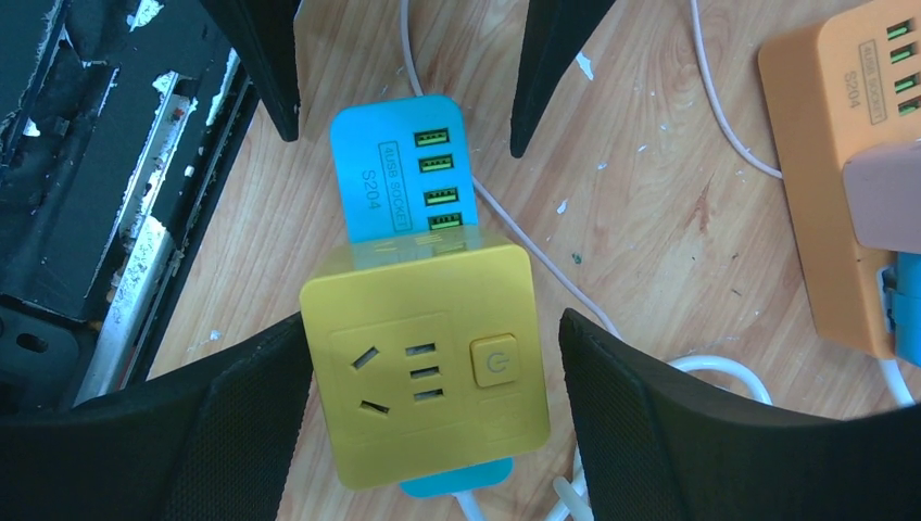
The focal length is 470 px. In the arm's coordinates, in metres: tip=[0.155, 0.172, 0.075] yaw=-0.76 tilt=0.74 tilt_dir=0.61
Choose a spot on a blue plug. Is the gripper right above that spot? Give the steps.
Blue plug: at (906, 295)
Where the gripper would land: (437, 319)
Error right in the image ≈ 0.204 m
Error up in the image ≈ -0.002 m
Image right, in the arm's axes = (cos(yaw), sin(yaw)) = (cos(-0.76), sin(-0.76)) = (0.725, -0.689)
Image up, in the arm's axes = (-sin(yaw), cos(yaw)) = (0.689, 0.725)
Move = error right · image right + error up · image up = 0.204 · (0.725, -0.689) + (-0.002) · (0.689, 0.725) = (0.147, -0.142) m
Goal = tip + move = (0.155, 0.172) + (0.147, -0.142) = (0.302, 0.030) m
Length of the move = √(0.147² + (-0.142)²) = 0.204 m
Lined up (within 0.02 m)? 0.204 ≥ 0.02, so no
